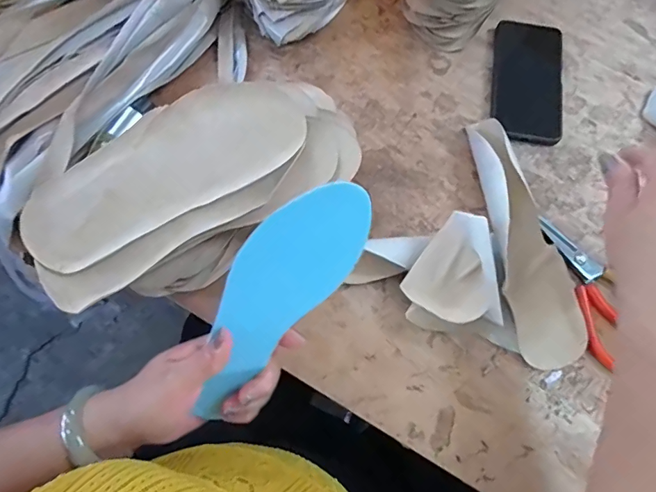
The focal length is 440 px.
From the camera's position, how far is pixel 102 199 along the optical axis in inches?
14.14

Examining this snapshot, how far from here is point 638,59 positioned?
0.550m

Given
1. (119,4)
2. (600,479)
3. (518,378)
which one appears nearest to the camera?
(600,479)

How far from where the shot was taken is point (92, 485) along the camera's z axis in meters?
0.250

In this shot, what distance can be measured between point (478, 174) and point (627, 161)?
5.32 inches

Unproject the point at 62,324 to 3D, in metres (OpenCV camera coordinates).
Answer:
(-0.665, 0.196, 1.096)

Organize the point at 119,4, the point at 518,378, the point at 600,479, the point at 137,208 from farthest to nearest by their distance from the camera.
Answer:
the point at 119,4
the point at 518,378
the point at 137,208
the point at 600,479

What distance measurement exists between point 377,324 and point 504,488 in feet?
0.562

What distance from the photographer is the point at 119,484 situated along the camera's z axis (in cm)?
25.6

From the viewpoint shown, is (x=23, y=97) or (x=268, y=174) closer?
(x=268, y=174)

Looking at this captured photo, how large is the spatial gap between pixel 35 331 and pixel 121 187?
0.947 metres

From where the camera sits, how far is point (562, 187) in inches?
18.91

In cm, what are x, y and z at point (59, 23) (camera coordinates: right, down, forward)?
(-28.4, -23.5, 46.2)

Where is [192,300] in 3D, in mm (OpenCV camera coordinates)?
(-132, 53, 429)

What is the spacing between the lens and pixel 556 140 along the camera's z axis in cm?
49.1

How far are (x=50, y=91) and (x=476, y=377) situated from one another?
502 mm

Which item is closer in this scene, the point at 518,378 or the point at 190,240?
the point at 190,240

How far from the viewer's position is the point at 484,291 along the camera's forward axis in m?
0.369

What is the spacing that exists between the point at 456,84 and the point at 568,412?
0.368m

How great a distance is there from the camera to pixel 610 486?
30.0 centimetres

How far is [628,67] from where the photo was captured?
0.543 metres

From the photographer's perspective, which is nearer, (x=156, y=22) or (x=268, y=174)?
(x=268, y=174)

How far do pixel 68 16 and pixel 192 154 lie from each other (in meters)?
0.249
